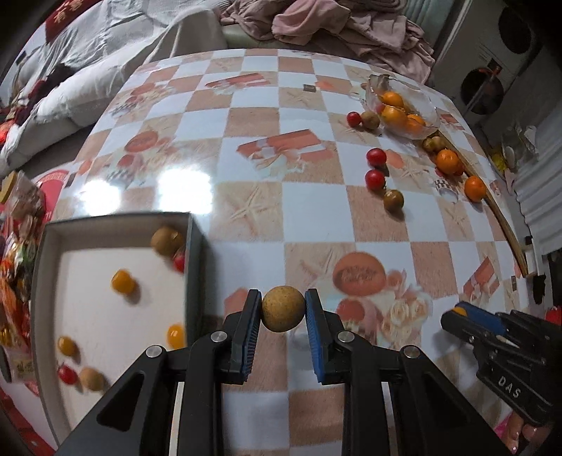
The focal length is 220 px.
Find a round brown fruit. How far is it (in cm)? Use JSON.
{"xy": [283, 307], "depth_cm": 10.7}
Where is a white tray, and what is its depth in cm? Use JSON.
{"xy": [114, 320], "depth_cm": 14.3}
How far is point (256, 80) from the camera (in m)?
0.280
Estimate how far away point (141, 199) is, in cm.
19.2
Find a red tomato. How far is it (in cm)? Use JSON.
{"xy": [354, 118], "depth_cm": 24.2}
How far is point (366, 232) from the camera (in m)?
0.200
